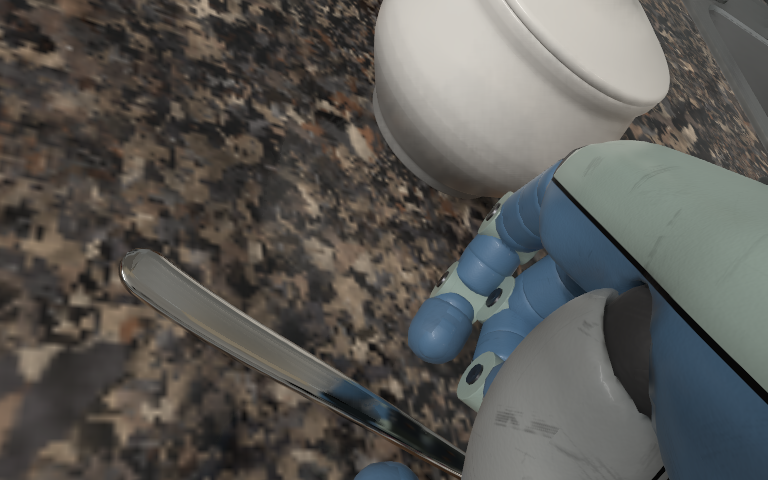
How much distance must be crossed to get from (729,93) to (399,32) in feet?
1.29

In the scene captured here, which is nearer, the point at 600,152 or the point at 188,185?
the point at 600,152

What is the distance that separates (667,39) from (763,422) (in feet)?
1.52

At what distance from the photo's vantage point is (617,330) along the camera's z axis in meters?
0.07

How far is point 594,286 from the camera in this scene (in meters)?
0.09

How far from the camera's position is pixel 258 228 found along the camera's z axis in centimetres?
16.4

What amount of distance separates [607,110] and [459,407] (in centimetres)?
9.0

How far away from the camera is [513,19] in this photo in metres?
0.16

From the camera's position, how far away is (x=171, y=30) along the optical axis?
0.593 feet

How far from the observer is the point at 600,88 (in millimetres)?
163

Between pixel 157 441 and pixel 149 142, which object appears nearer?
pixel 157 441

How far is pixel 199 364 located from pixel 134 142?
0.06 metres

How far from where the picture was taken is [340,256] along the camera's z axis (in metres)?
0.17

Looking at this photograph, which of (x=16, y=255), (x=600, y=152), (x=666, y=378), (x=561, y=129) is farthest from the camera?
(x=561, y=129)

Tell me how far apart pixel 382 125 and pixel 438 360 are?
8.9 centimetres

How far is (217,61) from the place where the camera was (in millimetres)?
185

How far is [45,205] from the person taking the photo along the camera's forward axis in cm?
13.5

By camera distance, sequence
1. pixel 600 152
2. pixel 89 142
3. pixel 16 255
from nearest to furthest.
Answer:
pixel 600 152 < pixel 16 255 < pixel 89 142

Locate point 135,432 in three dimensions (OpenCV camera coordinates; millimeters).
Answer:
(-48, 37, 122)

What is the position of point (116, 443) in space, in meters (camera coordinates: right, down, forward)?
(-0.051, 0.038, 0.120)

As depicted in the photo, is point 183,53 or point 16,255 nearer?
point 16,255

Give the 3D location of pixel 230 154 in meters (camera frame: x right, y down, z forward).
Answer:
(-0.041, -0.023, 0.170)

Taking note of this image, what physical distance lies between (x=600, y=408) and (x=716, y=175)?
37mm
